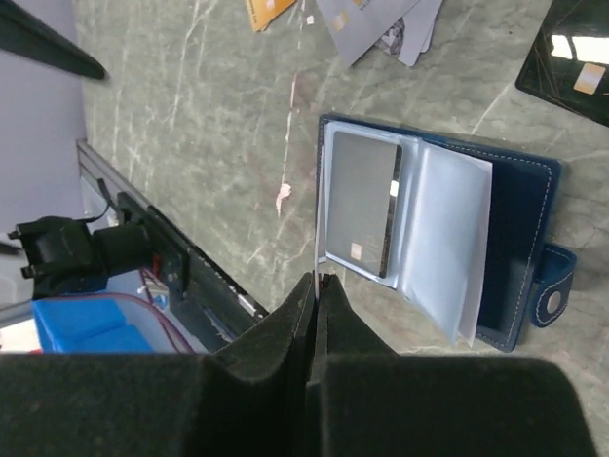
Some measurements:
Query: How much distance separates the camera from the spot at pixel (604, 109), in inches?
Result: About 6.5 in.
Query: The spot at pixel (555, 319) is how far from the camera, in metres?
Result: About 0.199 m.
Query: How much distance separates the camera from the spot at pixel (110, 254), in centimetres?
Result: About 53.1 cm.
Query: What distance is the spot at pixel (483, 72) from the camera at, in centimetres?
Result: About 20.2 cm.
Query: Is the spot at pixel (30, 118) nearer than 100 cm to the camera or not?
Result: Yes.
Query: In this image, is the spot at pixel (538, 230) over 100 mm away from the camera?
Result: Yes.
